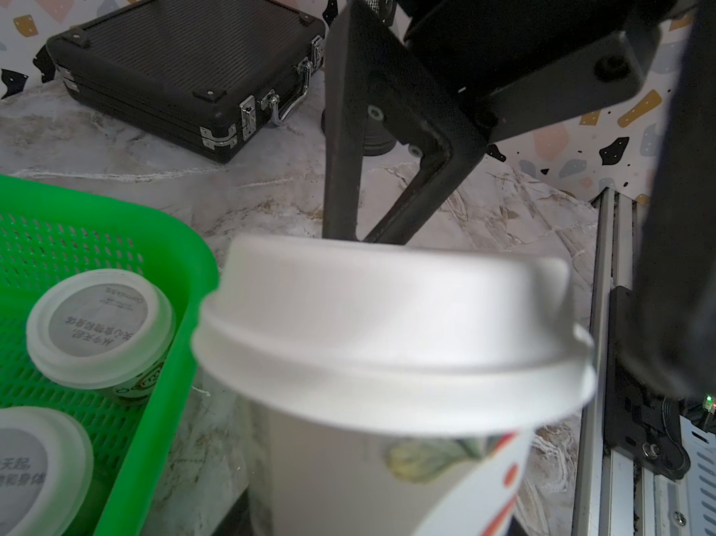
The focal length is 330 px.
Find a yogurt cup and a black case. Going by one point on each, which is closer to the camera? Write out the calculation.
Yogurt cup: pixel (102, 327), depth: about 19.6 cm
Black case: pixel (200, 60), depth: about 38.4 cm
Depths: 19.6 < 38.4
Closer: yogurt cup
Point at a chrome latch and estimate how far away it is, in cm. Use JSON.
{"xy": [249, 118], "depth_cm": 39.0}
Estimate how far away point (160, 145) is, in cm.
38.8
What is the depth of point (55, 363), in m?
0.17
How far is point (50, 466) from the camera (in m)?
0.15
